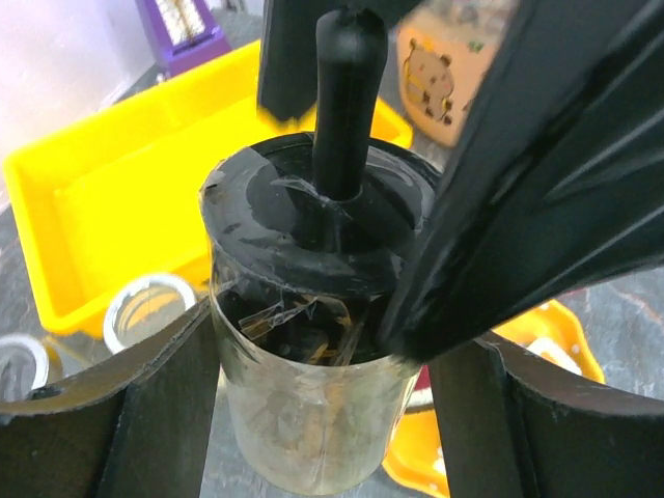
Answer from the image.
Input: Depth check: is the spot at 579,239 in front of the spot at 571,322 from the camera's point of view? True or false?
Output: True
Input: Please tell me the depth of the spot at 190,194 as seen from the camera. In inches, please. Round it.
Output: Roughly 20 inches
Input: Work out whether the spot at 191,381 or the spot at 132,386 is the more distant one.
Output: The spot at 191,381
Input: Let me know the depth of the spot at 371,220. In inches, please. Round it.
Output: Roughly 4 inches
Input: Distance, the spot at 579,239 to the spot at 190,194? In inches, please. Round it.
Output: Roughly 19 inches
